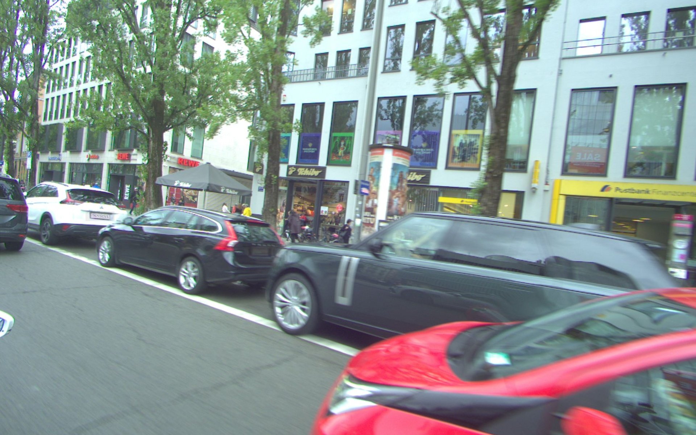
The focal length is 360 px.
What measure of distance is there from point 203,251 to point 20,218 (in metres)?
4.63

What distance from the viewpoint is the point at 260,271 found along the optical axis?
253 inches

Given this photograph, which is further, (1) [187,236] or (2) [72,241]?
(2) [72,241]

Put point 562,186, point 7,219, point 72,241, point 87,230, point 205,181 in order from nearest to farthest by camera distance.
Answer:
1. point 7,219
2. point 87,230
3. point 72,241
4. point 205,181
5. point 562,186

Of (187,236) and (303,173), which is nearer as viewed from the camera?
(187,236)

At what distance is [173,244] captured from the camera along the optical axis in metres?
6.47

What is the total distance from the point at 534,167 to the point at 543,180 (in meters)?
0.67

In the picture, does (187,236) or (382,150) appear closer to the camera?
(187,236)

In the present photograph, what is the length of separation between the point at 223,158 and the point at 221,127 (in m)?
25.9

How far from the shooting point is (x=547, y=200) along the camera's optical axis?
15.3 m

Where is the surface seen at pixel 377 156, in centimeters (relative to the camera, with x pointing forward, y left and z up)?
(1191, -95, 226)

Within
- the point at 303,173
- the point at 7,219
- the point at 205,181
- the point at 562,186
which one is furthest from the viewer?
the point at 303,173

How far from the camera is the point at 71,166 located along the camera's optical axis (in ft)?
132

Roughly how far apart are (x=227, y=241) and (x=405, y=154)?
7461 mm

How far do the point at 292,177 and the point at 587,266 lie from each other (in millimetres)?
19051

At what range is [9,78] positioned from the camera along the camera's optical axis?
24827 millimetres

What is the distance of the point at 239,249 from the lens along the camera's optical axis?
6.20 m

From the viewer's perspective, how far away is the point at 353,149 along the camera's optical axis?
19.6 metres

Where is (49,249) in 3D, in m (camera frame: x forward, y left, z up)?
(8.84, 7.43, -0.53)

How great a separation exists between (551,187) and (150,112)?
18040mm

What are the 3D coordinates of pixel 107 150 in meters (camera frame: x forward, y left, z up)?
(34.79, 23.55, 7.14)

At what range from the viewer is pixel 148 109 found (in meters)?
16.3

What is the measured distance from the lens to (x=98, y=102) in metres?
17.1
